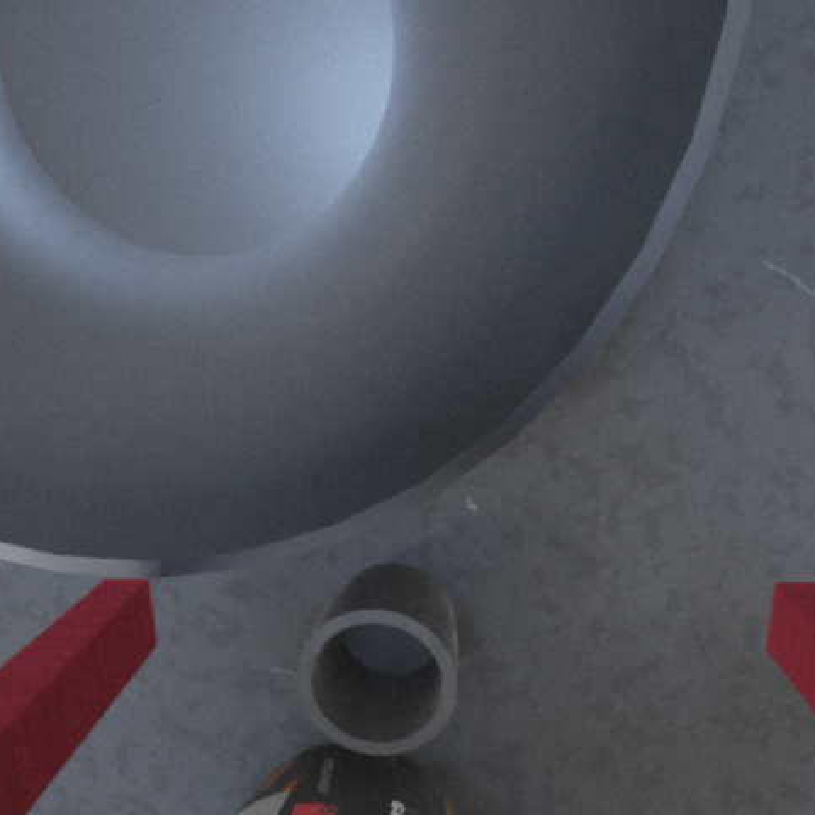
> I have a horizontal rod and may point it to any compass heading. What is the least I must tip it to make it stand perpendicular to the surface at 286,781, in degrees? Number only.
14
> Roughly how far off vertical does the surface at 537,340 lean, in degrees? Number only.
30
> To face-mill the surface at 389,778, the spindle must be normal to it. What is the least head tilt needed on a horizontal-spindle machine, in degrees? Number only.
15
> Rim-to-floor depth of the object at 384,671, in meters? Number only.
0.021
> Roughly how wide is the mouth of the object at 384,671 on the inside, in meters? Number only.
0.027
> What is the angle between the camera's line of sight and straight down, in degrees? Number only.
13
